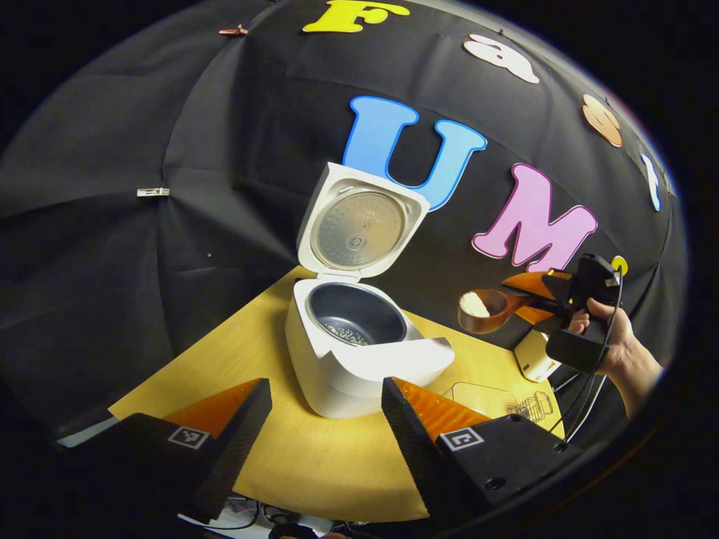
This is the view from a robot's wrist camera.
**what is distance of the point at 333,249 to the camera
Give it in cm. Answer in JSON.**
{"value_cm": 48.8}

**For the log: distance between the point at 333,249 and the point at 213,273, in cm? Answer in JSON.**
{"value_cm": 51.9}

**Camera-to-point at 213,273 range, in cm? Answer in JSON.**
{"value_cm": 73.0}

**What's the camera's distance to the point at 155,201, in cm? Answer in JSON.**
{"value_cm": 47.0}

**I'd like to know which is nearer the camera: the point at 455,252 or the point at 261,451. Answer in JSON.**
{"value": "point at 261,451"}

